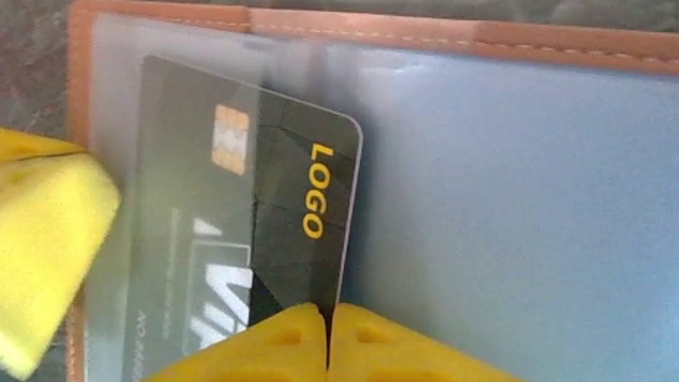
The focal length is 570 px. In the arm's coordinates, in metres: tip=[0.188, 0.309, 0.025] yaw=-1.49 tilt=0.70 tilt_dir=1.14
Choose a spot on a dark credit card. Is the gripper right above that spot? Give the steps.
Dark credit card: at (297, 177)
Where the gripper would land: (359, 319)
Error right in the image: about -0.007 m
Error up in the image: about 0.026 m
Image right, in the arm's axes = (cos(yaw), sin(yaw)) = (cos(-1.49), sin(-1.49)) = (0.081, -0.997)
Image up, in the arm's axes = (-sin(yaw), cos(yaw)) = (0.997, 0.081)
Move = error right * image right + error up * image up = -0.007 * (0.081, -0.997) + 0.026 * (0.997, 0.081) = (0.025, 0.009) m
New position = tip + move = (0.188, 0.309) + (0.025, 0.009) = (0.213, 0.318) m
Distance to move = sqrt(0.025^2 + 0.009^2) = 0.027 m
Lined up (within 0.02 m)? 0.027 >= 0.02, so no
